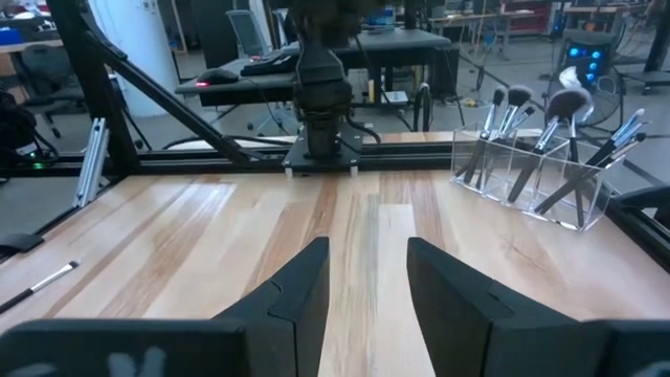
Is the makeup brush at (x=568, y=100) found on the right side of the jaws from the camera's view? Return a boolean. true
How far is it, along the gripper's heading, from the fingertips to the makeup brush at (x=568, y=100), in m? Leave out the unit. 0.310
